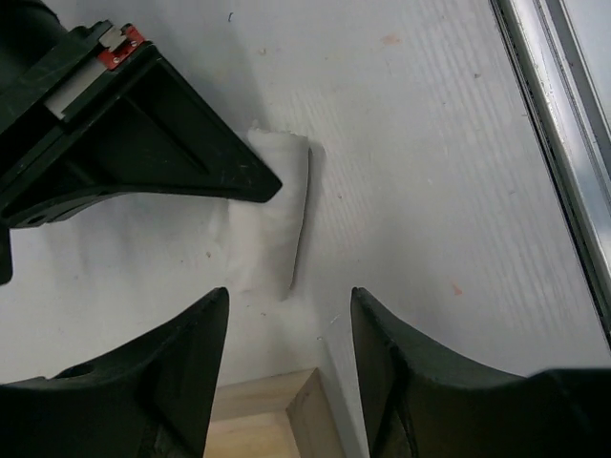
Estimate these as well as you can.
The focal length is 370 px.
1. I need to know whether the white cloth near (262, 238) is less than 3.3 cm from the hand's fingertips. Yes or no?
No
